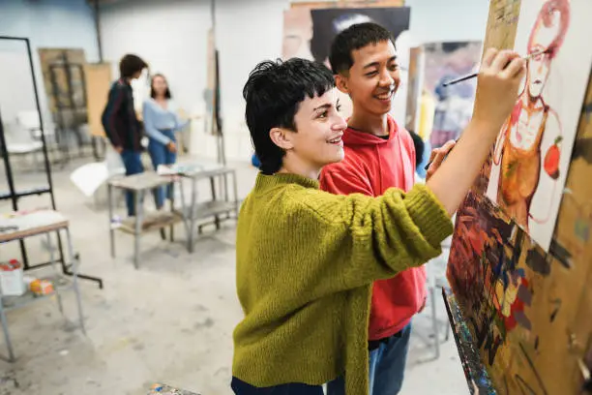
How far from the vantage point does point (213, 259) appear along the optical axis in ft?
11.6

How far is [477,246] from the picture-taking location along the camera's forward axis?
101cm

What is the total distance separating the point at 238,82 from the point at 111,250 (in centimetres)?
414

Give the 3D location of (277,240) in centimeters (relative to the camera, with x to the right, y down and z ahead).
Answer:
(-4, 9, 81)

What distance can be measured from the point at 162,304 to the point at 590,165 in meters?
2.74

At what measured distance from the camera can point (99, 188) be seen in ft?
16.9

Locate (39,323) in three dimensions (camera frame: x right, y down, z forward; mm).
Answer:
(-1639, 805, 2598)

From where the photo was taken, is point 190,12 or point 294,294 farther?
point 190,12

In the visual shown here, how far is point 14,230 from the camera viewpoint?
7.20 feet

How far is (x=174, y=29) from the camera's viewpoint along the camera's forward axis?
725 cm

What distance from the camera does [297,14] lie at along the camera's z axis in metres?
3.35

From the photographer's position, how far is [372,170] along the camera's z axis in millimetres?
1109

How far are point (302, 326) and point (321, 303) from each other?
7 cm

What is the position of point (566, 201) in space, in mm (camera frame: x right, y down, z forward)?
(430, 7, 647)

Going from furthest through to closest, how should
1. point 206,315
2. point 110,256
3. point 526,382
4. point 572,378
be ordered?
point 110,256
point 206,315
point 526,382
point 572,378

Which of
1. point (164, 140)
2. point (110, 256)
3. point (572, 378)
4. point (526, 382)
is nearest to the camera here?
point (572, 378)

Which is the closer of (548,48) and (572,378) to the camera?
(572,378)

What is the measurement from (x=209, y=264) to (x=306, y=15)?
221cm

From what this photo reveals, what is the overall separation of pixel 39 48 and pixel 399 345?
8.52 m

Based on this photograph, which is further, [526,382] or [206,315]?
[206,315]

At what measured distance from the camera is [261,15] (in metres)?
6.28

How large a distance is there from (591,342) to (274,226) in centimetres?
53

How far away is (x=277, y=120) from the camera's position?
850mm
